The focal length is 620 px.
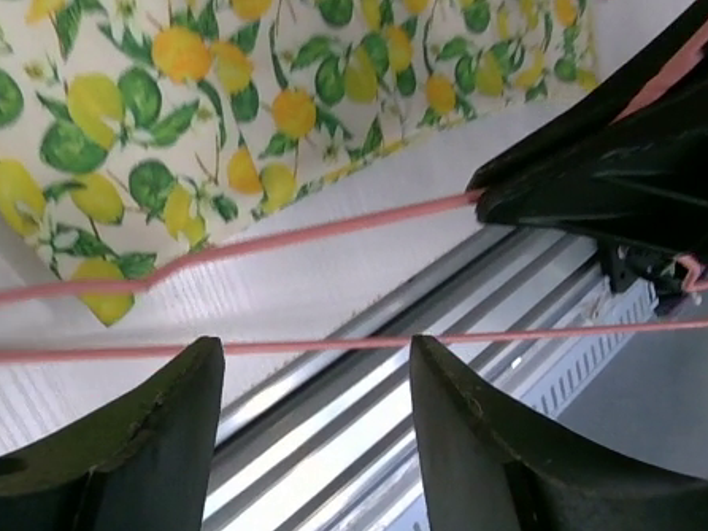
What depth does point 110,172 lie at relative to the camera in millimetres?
224

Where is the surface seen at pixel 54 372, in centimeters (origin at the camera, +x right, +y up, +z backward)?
(-11.0, -3.9, -22.0)

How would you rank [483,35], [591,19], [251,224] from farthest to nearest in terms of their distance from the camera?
[591,19]
[483,35]
[251,224]

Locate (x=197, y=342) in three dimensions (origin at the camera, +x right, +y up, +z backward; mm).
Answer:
(-33, -16, -129)

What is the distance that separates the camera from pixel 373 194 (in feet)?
1.052

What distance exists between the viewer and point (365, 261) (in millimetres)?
321

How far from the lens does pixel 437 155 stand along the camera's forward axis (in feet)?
1.144

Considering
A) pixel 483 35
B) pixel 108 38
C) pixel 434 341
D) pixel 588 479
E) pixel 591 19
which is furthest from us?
pixel 591 19

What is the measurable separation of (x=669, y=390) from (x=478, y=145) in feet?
1.127

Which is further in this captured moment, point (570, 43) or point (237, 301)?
point (570, 43)

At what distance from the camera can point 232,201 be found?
0.262 meters

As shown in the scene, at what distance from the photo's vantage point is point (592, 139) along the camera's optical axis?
0.191m

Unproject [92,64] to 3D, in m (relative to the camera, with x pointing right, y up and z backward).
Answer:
(-0.093, 0.072, -0.215)

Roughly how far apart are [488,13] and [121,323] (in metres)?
0.264

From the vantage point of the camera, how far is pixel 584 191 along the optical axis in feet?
0.648

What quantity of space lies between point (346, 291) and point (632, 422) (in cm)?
34.1

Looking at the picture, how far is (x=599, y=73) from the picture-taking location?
439 millimetres

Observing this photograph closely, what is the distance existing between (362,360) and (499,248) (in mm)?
126

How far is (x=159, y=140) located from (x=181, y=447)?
0.543 feet

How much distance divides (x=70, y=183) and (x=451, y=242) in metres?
0.218

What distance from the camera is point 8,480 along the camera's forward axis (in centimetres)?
6.1

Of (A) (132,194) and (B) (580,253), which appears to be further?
(B) (580,253)

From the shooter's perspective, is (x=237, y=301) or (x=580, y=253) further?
(x=580, y=253)
